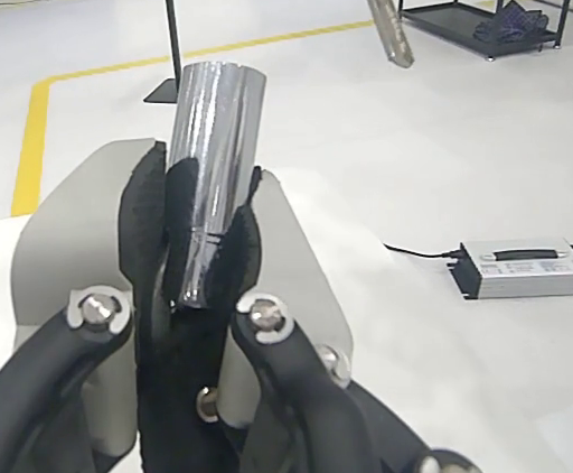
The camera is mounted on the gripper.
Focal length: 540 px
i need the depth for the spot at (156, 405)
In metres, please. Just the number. 0.106
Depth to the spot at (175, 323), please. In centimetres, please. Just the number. 10.5
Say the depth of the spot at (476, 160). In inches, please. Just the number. 77.4
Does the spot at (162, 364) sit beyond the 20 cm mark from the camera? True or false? false
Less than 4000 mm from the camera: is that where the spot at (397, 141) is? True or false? true
